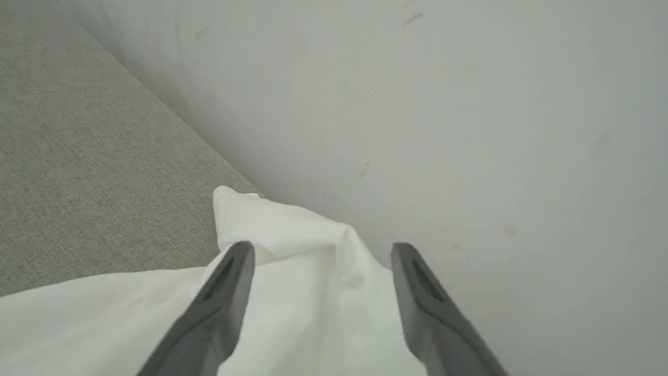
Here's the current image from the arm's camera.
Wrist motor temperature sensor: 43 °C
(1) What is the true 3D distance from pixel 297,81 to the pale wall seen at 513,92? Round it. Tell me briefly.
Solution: Straight line: 18 centimetres.
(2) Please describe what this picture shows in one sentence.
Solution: The picture shows two dark gripper fingers in front of a piece of white fabric, with a textured grey surface on the left and a smooth, pale surface bearing faint marks on the right.
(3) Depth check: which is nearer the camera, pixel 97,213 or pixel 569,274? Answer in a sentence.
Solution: The closer one is pixel 97,213.
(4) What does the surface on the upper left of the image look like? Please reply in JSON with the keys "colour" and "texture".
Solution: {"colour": "grey", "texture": "woven, fabric-like"}
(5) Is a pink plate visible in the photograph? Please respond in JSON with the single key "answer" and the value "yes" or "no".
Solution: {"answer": "no"}
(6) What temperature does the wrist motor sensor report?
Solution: The wrist motor sensor reports 43 °C.
